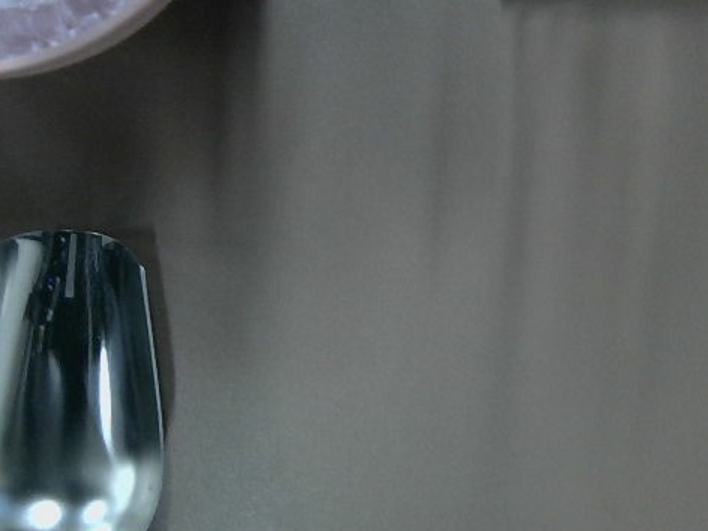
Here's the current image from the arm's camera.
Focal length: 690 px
What is the depth value of the surface at 483,165, in cm?
32.7 cm
What is the depth value of the metal scoop located at 42,416, in cm?
27.7 cm
What is the depth value of the surface at 150,396, in cm?
29.6 cm
What is the depth value of the surface at 447,110, in cm?
32.3 cm
What is the depth value of the surface at 0,500, in cm?
26.9 cm
What is the depth value of the surface at 522,111, in cm?
32.8 cm
What's the z-distance of the surface at 416,189 from the camera, in cm?
32.2 cm
How far is the surface at 482,309 from me, looking through this camera, in cm?
32.9 cm
